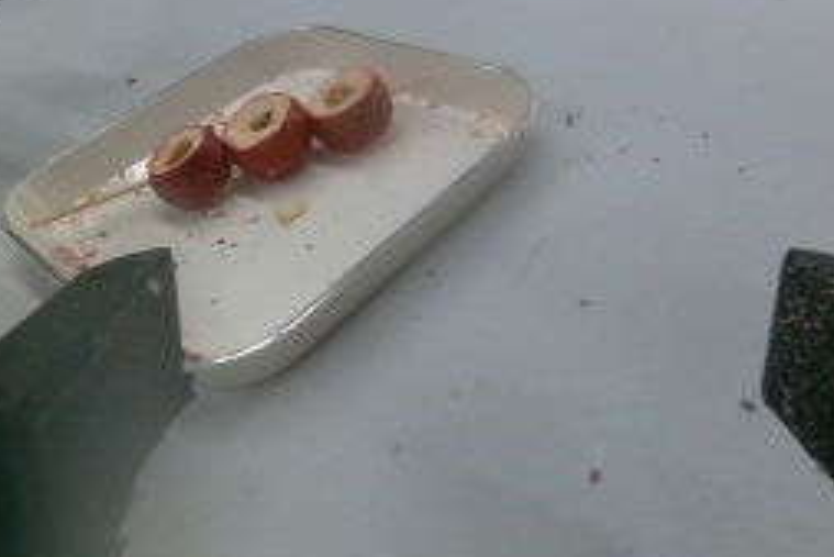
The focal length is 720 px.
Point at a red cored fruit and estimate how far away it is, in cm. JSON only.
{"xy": [354, 103], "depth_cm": 23.8}
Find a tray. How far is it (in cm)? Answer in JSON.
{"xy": [285, 255], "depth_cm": 21.9}
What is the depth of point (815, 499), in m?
0.13
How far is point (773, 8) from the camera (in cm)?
27.4
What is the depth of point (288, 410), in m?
0.18
